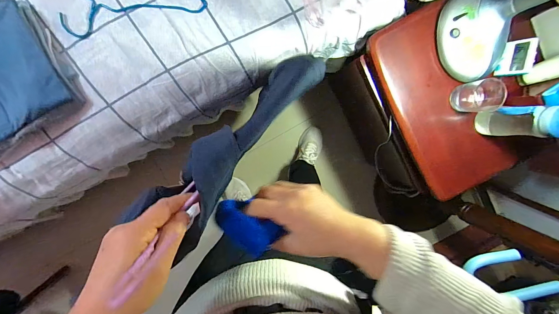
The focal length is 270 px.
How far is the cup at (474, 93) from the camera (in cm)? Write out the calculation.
Opposite edges: (449, 102), (507, 90)
Physical size ≈ 13.9 cm
Apparent size = sqrt((507 - 449)^2 + (102 - 90)^2) = 59 px
Depth = focal length * physical size / apparent size = 270 * 13.9 / 59 = 63.6 cm
